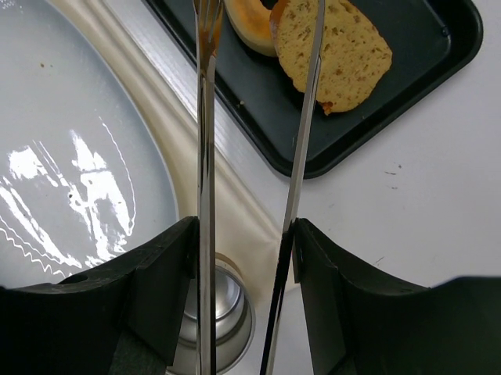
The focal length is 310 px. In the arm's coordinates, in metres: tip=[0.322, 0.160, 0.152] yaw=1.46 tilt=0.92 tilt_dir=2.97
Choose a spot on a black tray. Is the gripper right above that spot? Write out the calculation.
Black tray: at (434, 37)
Spot straight below the gripper: (241, 213)
Gap right in the picture ~ 0.190 m
Gap up in the picture ~ 0.173 m
Picture right, in the arm's axes = (cos(yaw), sin(yaw)) = (cos(1.46), sin(1.46)) = (0.111, 0.994)
Picture up, in the arm's axes = (-sin(yaw), cos(yaw)) = (-0.994, 0.111)
Move = gap right * picture right + gap up * picture up = 0.190 * (0.111, 0.994) + 0.173 * (-0.994, 0.111) = (-0.151, 0.208) m
Target = tip + move = (0.322, 0.160) + (-0.151, 0.208) = (0.171, 0.368) m
Length of the move = sqrt((-0.151)**2 + 0.208**2) = 0.257 m
Lined up (within 0.02 m)? 0.257 >= 0.02, so no
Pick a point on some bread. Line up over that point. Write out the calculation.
Bread: at (355, 54)
Spot straight below the gripper: (241, 213)
Gap right in the picture ~ 0.094 m
Gap up in the picture ~ 0.132 m
Picture right, in the arm's axes = (cos(yaw), sin(yaw)) = (cos(1.46), sin(1.46)) = (0.111, 0.994)
Picture up, in the arm's axes = (-sin(yaw), cos(yaw)) = (-0.994, 0.111)
Move = gap right * picture right + gap up * picture up = 0.094 * (0.111, 0.994) + 0.132 * (-0.994, 0.111) = (-0.121, 0.108) m
Target = tip + move = (0.322, 0.160) + (-0.121, 0.108) = (0.201, 0.268) m
Length of the move = sqrt((-0.121)**2 + 0.108**2) = 0.162 m
Lined up to begin with (within 0.02 m)? 0.162 >= 0.02, so no
